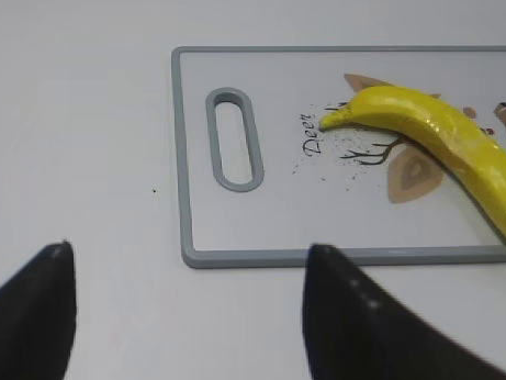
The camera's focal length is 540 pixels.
> how far till the fingertips are even with the cutting board near (189,223)
A) 0.169 meters
B) 0.244 meters
C) 0.513 meters
D) 0.354 meters
B) 0.244 meters
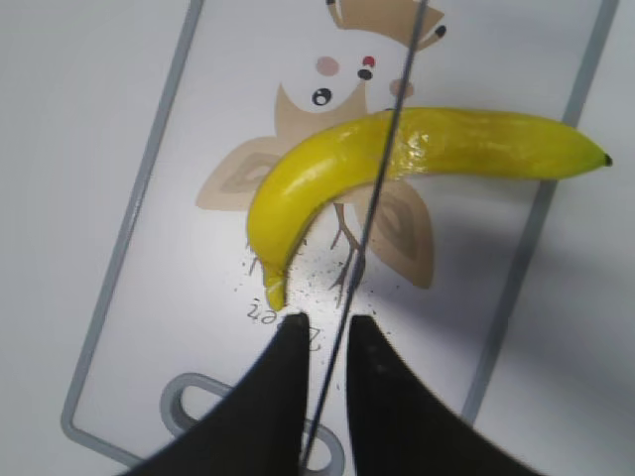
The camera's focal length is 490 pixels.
> how far till the fingertips are even with the banana near (416,153)
A) 0.133 meters
B) 0.195 meters
A) 0.133 meters
